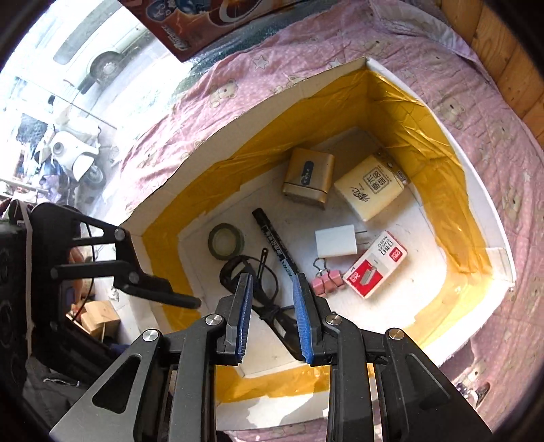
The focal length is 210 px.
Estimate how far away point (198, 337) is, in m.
0.065
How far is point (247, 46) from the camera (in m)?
0.310
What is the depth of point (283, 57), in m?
0.272
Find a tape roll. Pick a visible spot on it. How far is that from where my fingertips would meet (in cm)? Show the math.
Where the fingertips would meet: at (272, 282), depth ≈ 12.9 cm
Tape roll: at (225, 240), depth ≈ 25.1 cm
Ahead = object depth - fingertip depth = 25.1 - 12.9 = 12.2 cm
Right of the fingertips ≈ -5.5 cm
Down from the fingertips ≈ -1.8 cm
Total distance = √(ahead² + right² + down²) = √(12.2² + (-5.5)² + (-1.8)²) = 13.5 cm
